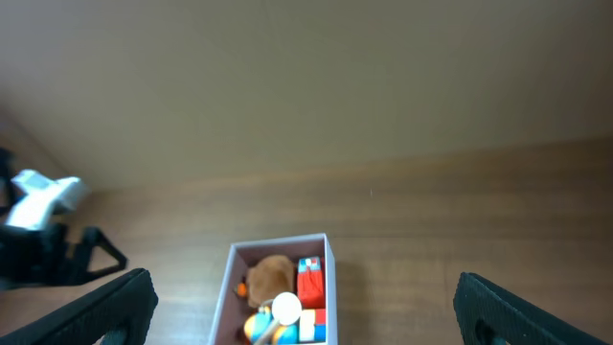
Any idea how wide the brown plush is? Give it in cm. Roughly is fine. Tell me briefly.
About 9 cm across.
